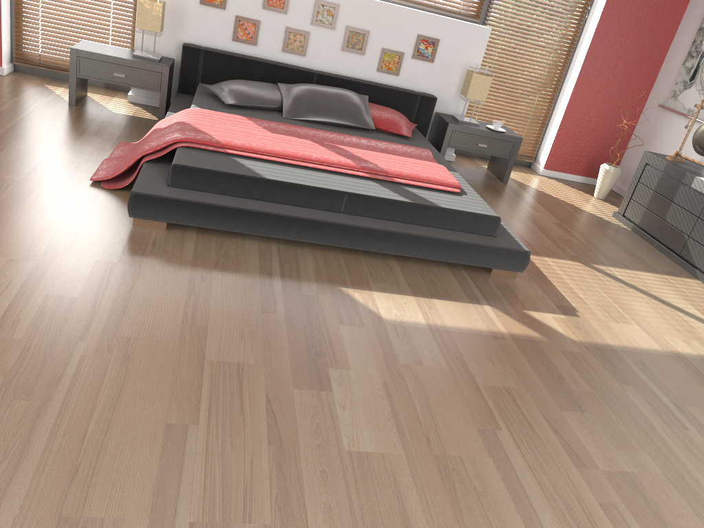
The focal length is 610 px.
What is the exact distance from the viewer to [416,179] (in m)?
3.69

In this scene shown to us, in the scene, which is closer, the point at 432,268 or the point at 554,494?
the point at 554,494

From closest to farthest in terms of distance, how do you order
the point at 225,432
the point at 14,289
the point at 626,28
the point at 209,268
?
the point at 225,432 < the point at 14,289 < the point at 209,268 < the point at 626,28

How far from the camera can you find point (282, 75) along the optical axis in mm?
4993

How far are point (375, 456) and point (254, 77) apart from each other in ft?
12.4

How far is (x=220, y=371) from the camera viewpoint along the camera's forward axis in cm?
218

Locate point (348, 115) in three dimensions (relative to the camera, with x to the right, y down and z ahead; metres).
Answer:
(-0.03, -1.12, 4.59)

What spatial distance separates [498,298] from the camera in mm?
3261

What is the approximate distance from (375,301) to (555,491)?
3.95 feet

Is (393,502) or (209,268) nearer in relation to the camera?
(393,502)

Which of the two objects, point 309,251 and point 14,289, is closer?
point 14,289

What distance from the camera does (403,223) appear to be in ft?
11.2

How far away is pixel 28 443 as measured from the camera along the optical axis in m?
1.70

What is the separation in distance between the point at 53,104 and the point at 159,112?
29.8 inches

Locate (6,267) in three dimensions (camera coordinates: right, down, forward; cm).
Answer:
(-139, 2, 246)

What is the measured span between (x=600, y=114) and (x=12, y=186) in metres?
5.10

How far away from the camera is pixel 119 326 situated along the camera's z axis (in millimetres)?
2280

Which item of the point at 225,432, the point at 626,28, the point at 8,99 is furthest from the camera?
the point at 626,28

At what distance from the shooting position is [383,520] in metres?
1.74

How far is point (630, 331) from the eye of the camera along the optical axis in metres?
3.26

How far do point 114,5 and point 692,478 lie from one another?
5.17 m

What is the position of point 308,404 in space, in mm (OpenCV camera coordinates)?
(-152, 490, 2123)

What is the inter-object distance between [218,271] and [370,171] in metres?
1.23
